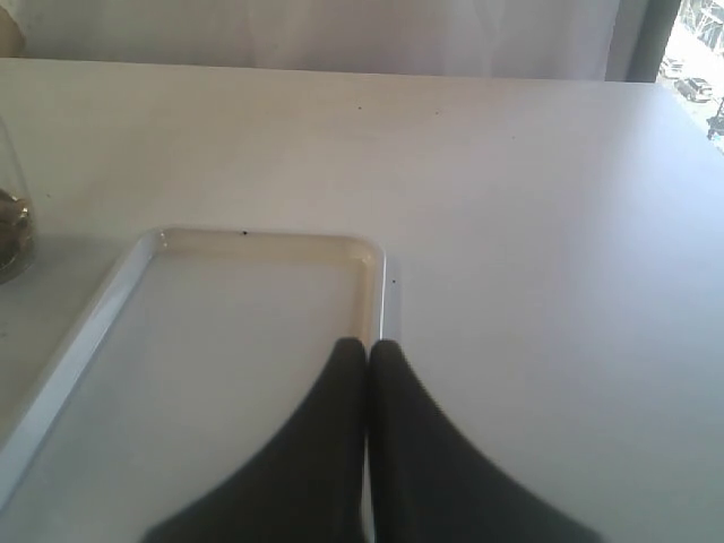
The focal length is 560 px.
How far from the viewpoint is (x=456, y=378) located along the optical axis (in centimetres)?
32.2

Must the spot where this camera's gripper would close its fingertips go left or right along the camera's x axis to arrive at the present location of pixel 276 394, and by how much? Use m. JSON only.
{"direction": "left", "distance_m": 0.049}

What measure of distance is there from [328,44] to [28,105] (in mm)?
361

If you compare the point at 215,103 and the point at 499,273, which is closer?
the point at 499,273

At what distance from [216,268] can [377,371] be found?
32.0 cm

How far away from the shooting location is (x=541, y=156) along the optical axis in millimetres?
548

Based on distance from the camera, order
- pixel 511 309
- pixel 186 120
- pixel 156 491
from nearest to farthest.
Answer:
pixel 156 491 < pixel 511 309 < pixel 186 120

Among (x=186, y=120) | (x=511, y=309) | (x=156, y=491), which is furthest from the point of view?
(x=186, y=120)

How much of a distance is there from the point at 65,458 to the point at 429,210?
1.012ft

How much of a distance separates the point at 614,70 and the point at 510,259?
1.500 feet

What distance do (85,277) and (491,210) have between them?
316 millimetres

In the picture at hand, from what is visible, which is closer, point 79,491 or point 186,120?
point 79,491

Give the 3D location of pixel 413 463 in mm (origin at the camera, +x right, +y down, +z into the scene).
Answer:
(7, 28, 73)

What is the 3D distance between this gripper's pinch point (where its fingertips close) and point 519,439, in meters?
0.199

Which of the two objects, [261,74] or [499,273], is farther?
[261,74]

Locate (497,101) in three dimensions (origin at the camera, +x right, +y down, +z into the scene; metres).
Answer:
(0.162, -0.174, 0.663)

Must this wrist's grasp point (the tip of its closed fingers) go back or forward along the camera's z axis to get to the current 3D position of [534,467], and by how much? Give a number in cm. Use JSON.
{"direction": "forward", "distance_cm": 15.7}

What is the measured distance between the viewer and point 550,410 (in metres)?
0.305

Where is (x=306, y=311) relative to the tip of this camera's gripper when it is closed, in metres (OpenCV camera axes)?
(-0.038, 0.008, 0.248)

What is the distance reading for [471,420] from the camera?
0.299 meters

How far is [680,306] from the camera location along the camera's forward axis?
374 mm

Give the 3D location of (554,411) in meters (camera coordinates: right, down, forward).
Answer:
(0.105, 0.089, 0.305)

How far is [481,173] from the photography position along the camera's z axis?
0.520m

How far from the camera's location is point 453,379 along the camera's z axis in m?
0.322

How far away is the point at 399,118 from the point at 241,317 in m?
0.346

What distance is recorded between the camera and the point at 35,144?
56.5cm

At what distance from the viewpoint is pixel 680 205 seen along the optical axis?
47.5 centimetres
